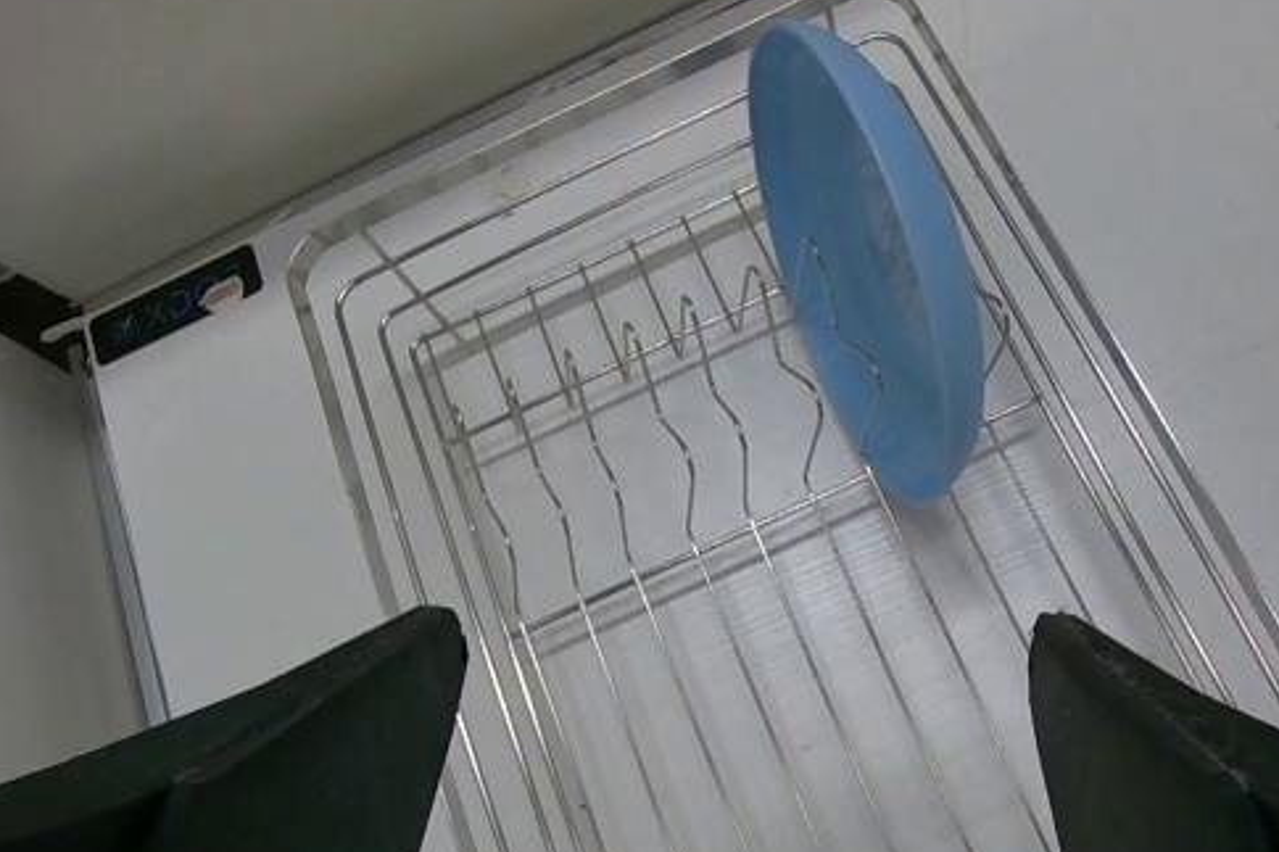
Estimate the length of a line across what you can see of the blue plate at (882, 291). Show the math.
True size ≈ 17.3 cm
Opposite edges: (805, 24), (940, 496)
Apparent size = √((940 − 805)² + (496 − 24)²) = 491 px
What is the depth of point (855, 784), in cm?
47.2
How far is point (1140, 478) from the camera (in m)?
0.488
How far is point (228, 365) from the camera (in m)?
0.588
